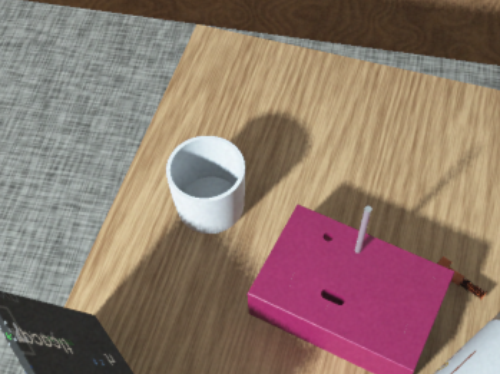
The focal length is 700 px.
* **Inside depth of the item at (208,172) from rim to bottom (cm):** 4.7
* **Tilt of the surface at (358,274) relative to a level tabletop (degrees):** 0
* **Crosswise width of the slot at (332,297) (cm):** 0.7
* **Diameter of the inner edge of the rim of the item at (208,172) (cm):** 4.8
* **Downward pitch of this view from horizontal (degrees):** 58
